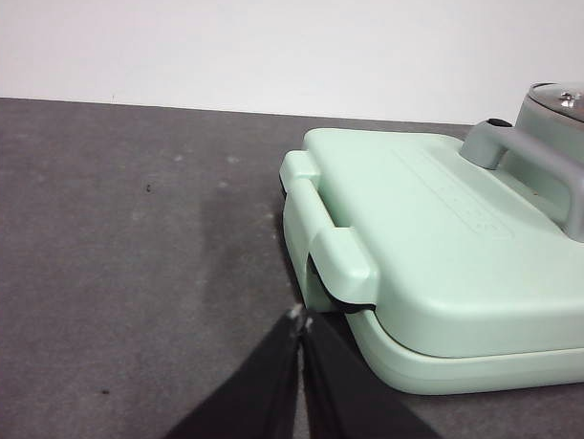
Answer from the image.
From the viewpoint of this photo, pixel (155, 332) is 284 millimetres away.
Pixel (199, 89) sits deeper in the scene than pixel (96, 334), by 406 millimetres.
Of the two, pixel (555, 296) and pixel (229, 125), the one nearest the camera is pixel (555, 296).
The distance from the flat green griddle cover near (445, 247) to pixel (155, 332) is 189 millimetres.
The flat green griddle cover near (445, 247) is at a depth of 248 millimetres.
